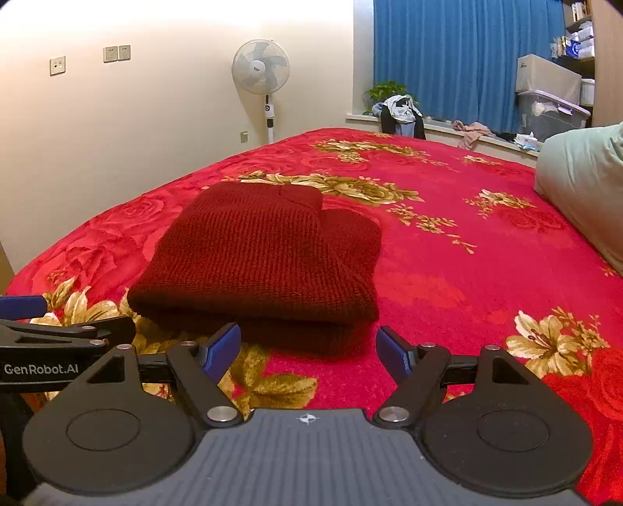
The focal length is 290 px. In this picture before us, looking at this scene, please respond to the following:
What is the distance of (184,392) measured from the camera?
6.5cm

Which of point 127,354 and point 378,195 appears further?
point 378,195

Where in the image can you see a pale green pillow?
(584, 183)

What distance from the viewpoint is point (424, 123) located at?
1886 millimetres

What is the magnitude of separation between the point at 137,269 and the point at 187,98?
1633mm

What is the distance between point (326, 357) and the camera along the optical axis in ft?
0.901

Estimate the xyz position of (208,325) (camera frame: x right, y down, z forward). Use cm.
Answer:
(-10.2, 6.6, 28.3)

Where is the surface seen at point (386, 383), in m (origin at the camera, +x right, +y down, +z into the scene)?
(0.072, 0.113, 0.247)

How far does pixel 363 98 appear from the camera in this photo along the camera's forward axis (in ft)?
6.932

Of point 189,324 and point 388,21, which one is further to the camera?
point 388,21

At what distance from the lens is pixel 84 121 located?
985 mm

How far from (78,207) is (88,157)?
0.845 feet

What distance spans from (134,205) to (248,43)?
1755mm

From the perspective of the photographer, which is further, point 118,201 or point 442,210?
point 118,201

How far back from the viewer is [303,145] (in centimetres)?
112.8

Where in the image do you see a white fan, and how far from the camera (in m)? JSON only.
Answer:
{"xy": [261, 74], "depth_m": 1.751}

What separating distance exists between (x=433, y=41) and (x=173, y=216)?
2651 millimetres

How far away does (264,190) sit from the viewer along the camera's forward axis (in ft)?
1.428

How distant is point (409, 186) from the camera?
728mm
